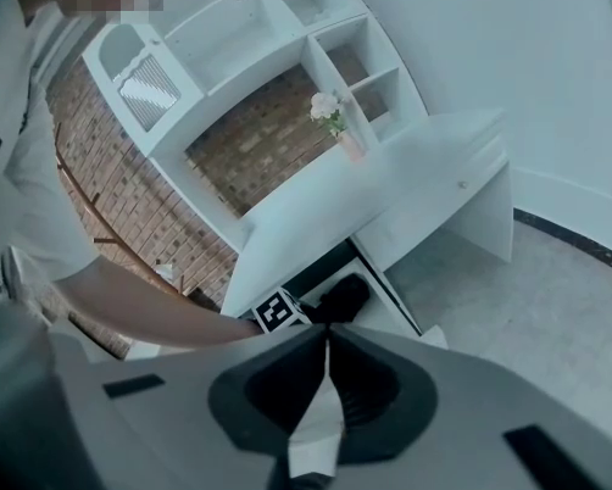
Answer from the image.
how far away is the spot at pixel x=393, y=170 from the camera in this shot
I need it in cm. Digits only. 44.2
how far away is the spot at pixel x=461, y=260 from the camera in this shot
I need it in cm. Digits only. 81.7
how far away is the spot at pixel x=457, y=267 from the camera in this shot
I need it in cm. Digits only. 80.9
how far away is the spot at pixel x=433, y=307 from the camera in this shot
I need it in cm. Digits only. 77.7
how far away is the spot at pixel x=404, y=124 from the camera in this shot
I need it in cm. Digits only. 66.0
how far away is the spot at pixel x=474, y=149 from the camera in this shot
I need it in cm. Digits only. 32.8
